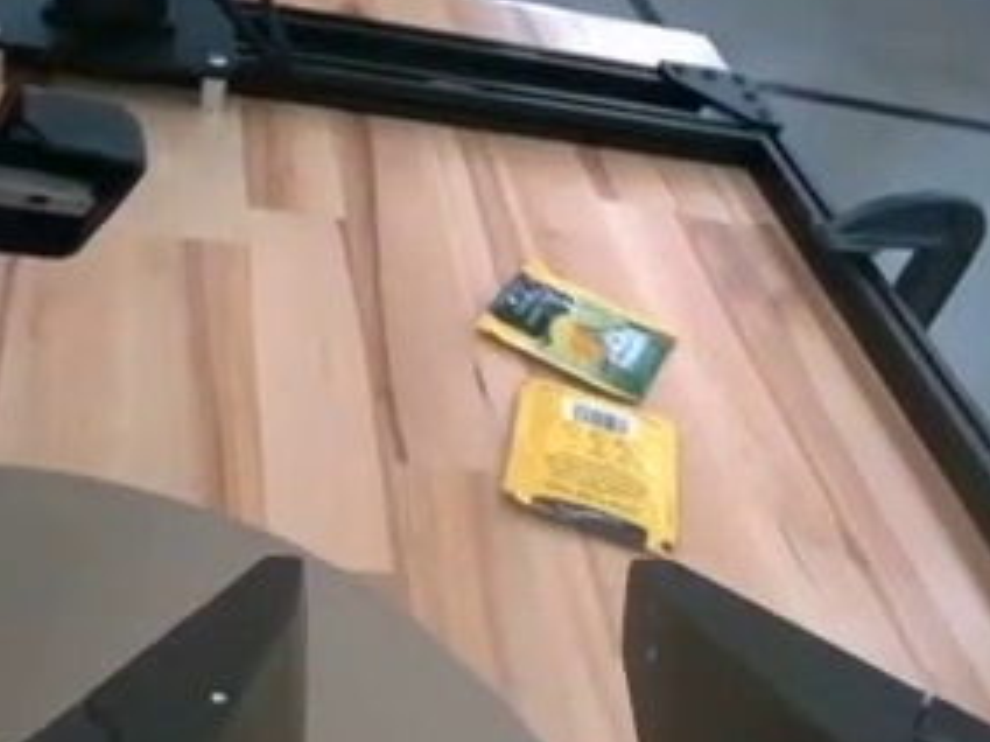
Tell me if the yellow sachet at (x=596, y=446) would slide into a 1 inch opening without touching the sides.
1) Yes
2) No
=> 2) No
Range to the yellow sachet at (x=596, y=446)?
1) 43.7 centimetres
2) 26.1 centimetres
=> 1) 43.7 centimetres
